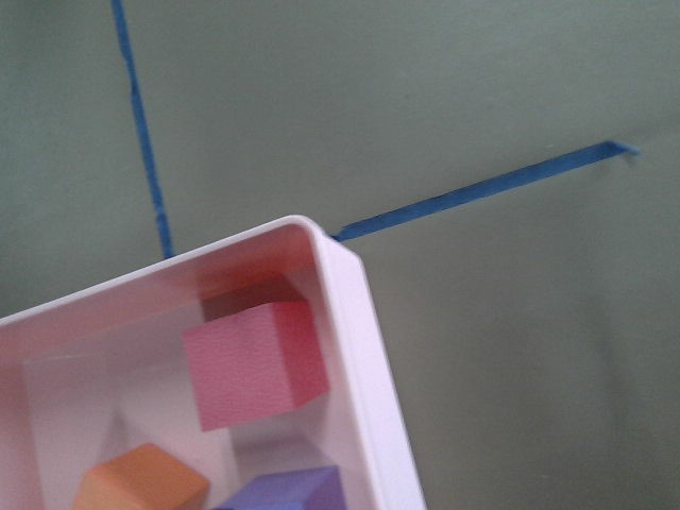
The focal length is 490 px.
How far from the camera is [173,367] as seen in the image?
0.364 m

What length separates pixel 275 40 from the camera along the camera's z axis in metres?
0.358

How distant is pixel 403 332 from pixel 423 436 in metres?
0.066

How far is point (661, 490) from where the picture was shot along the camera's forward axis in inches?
10.63

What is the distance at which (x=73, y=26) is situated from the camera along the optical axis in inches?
16.49

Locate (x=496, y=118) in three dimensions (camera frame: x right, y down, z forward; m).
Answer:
(0.097, -0.085, 0.308)

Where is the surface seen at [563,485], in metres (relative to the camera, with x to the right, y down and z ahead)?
(0.129, 0.135, 0.285)

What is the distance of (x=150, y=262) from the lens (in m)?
0.380

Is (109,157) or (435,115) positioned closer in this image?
(435,115)

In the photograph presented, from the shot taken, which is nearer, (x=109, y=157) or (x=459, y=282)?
(x=459, y=282)

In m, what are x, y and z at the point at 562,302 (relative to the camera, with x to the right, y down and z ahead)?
(0.131, 0.029, 0.291)

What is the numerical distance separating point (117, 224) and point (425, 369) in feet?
0.863

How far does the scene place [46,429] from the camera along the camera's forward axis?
39.6cm

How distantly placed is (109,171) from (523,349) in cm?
33.7

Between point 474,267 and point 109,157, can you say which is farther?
point 109,157

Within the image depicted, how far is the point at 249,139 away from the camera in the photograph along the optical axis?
0.360 metres

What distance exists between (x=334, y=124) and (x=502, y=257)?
0.144 metres

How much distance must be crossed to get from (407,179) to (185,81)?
193 millimetres

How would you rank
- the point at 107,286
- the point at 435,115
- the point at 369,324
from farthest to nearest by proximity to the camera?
the point at 435,115
the point at 369,324
the point at 107,286

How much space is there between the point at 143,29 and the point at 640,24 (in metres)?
0.355

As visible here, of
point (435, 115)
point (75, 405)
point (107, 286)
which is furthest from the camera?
point (75, 405)

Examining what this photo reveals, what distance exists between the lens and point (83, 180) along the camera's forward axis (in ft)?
1.329

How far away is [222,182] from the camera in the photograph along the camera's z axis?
36.4 centimetres
